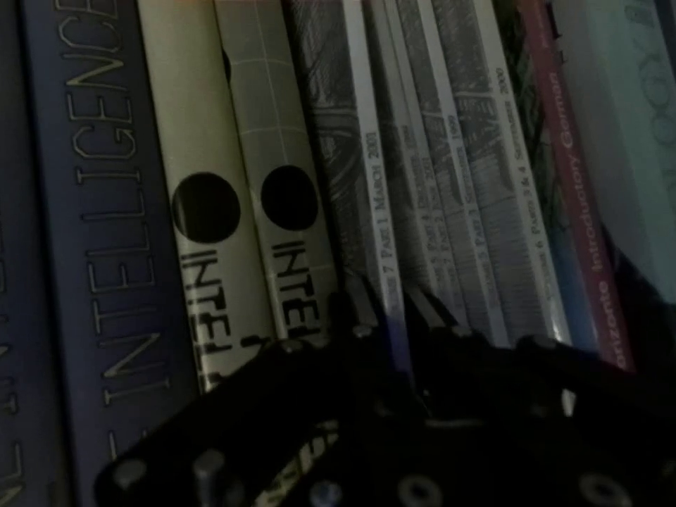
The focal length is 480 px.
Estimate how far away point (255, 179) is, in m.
0.163
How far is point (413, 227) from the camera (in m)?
0.146
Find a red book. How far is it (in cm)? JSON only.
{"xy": [571, 170], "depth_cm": 14.6}
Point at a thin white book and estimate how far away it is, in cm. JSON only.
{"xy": [374, 161], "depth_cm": 14.1}
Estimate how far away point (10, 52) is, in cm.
13.9
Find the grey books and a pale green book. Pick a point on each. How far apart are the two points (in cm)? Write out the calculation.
Grey books: pixel (100, 176), depth ~ 14.3 cm
Pale green book: pixel (666, 141), depth ~ 15.5 cm
Difference across the image ~ 17.8 cm
Depth difference = 15.5 - 14.3 = 1.2 cm
Total distance = sqrt(difference across the image**2 + depth difference**2) = sqrt(17.8**2 + 1.2**2) = 17.8 cm
